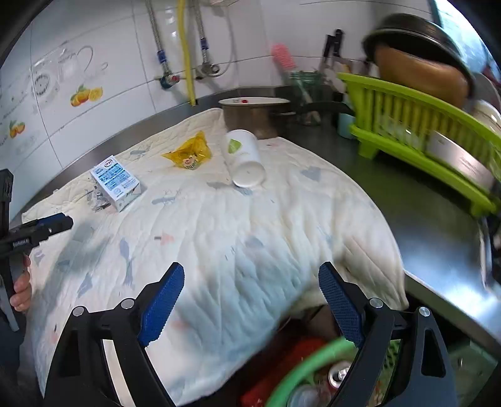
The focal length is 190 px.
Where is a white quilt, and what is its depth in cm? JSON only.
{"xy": [235, 235], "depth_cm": 23.4}
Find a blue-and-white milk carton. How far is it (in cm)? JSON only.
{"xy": [115, 182], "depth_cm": 29.6}
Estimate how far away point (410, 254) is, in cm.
17.8
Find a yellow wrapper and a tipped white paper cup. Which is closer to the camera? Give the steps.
Yellow wrapper: pixel (189, 153), depth ≈ 37.0 cm
Tipped white paper cup: pixel (244, 160), depth ≈ 26.9 cm
Comparison: 26.9 < 37.0
Answer: tipped white paper cup
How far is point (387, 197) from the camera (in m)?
0.256
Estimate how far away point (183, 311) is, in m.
0.168
